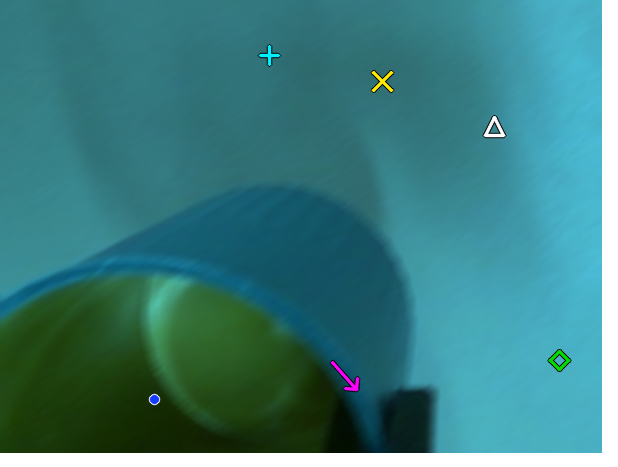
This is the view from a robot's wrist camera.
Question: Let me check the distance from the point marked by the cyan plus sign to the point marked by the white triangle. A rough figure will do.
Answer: Estimated: 75 millimeters.

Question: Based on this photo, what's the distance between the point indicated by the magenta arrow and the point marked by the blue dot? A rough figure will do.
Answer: The distance is about 89 millimeters.

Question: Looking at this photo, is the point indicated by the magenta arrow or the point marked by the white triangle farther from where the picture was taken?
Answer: I'd go with the point marked by the white triangle.

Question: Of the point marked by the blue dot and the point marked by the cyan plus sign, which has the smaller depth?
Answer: The nearer one is the point marked by the blue dot.

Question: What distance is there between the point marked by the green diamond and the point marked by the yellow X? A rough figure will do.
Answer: It comes to 108 millimeters.

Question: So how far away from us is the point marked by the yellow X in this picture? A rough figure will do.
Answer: 263 millimeters, roughly.

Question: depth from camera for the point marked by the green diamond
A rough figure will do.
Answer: 271 millimeters or so.

